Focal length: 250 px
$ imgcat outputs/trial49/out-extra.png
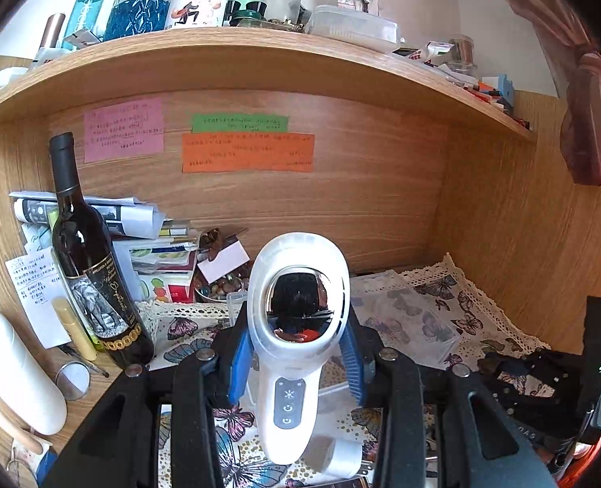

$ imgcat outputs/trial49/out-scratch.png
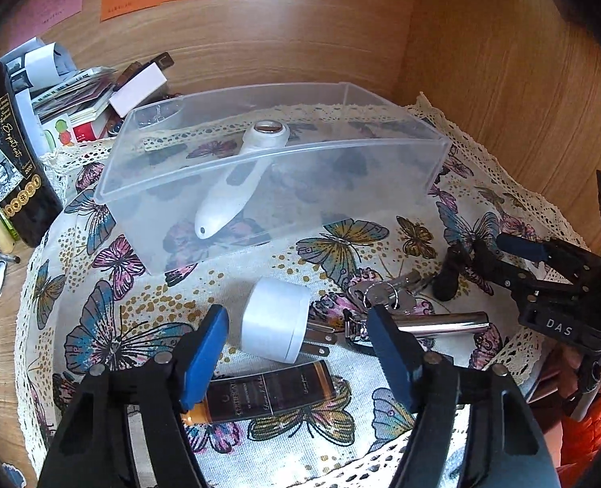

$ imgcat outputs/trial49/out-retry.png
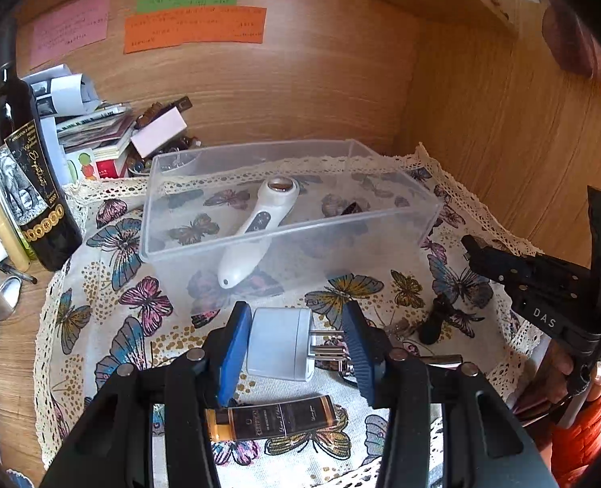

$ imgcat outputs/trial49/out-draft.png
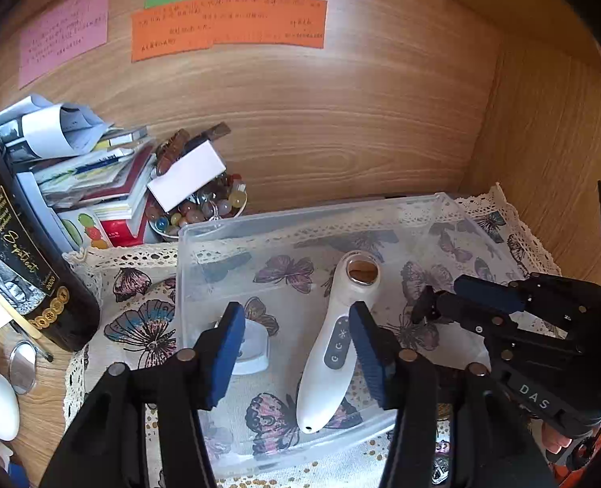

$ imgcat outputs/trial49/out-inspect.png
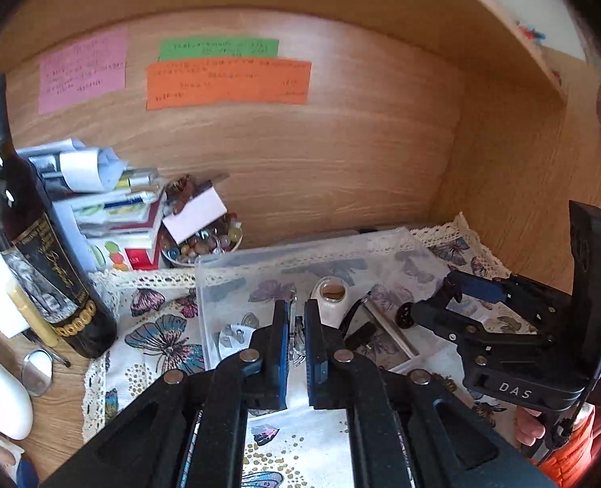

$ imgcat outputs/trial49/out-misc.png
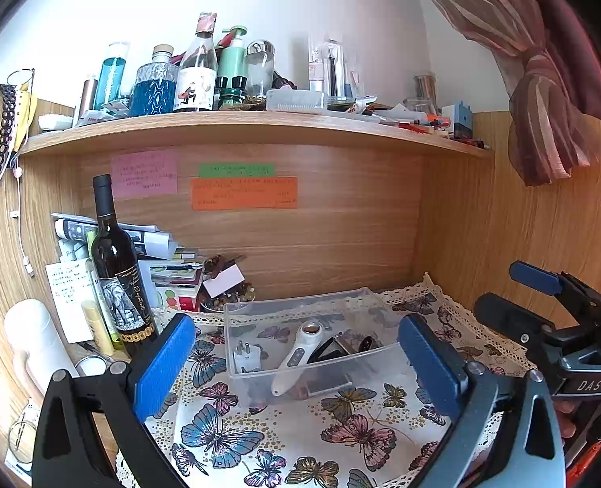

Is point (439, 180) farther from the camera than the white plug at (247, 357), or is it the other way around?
point (439, 180)
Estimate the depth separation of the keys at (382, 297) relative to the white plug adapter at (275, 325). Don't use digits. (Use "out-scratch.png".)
two inches
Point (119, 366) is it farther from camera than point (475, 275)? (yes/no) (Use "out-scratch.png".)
no
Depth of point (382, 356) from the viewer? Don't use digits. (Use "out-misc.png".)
eleven inches
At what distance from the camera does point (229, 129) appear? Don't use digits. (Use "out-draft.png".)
ten inches
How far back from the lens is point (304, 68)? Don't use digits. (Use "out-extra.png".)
seven inches
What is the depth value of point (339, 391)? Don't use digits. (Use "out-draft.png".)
five inches
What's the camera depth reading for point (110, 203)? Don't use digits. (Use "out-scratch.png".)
four inches
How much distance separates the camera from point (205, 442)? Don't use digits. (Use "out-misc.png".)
eight inches
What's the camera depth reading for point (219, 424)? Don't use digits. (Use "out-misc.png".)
nine inches
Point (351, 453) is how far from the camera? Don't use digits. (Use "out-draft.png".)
five inches
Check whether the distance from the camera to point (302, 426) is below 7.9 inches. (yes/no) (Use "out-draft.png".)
yes
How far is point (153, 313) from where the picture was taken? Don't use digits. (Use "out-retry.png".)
seven inches
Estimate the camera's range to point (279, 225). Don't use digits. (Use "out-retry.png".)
ten inches
